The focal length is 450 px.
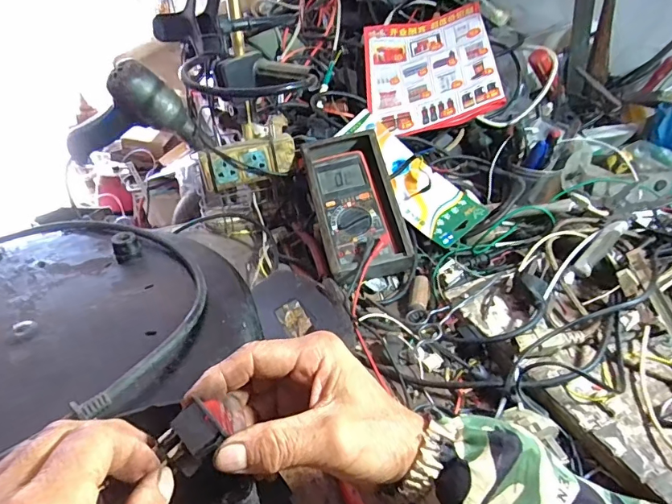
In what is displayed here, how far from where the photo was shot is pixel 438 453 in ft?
0.859

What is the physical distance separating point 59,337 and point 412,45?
77.1 centimetres

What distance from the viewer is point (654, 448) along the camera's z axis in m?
0.366

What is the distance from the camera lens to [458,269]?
58.0cm

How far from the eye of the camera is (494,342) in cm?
46.8

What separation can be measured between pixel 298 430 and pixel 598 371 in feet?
1.087

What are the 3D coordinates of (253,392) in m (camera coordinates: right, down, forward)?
(-0.053, 0.090, 0.288)

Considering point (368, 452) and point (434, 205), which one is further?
point (434, 205)

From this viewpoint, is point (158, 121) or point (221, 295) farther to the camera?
point (158, 121)

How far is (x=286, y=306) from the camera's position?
0.514m

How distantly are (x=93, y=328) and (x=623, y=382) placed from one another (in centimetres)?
46.3

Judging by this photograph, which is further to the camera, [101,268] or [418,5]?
[418,5]

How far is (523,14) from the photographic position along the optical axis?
102.9 cm

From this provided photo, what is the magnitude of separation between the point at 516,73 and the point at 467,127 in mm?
133

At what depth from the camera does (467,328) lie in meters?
0.490

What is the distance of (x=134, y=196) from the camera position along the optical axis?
2.119 meters

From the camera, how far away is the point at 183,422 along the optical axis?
9.44 inches

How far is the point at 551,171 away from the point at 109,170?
2407 millimetres

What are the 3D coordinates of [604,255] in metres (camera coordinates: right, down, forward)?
(0.318, 0.004, 0.537)

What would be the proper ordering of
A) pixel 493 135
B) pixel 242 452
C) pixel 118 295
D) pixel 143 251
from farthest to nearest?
1. pixel 493 135
2. pixel 143 251
3. pixel 118 295
4. pixel 242 452

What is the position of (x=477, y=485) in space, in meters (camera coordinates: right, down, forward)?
(0.077, 0.127, 0.247)

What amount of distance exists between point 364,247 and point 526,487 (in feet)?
1.147

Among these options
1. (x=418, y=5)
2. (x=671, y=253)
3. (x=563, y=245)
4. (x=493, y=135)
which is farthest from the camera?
(x=418, y=5)
